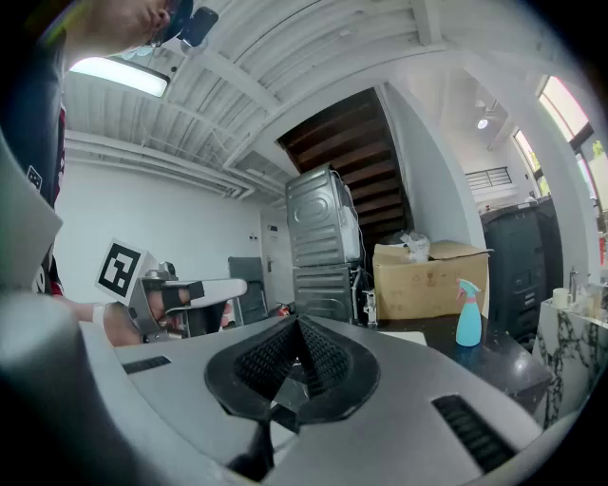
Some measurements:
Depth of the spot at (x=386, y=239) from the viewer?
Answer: 1.45 m
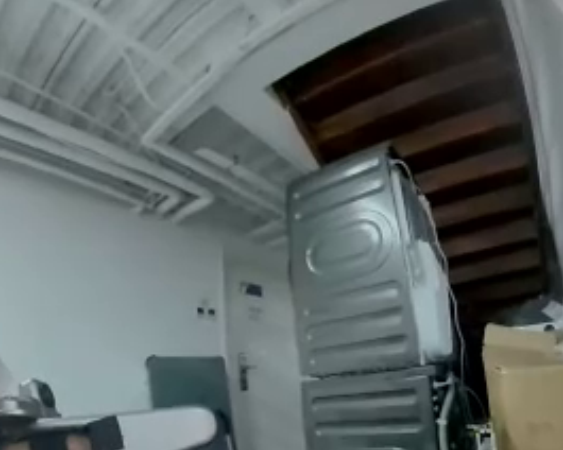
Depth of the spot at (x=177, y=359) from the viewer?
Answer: 2.05 m
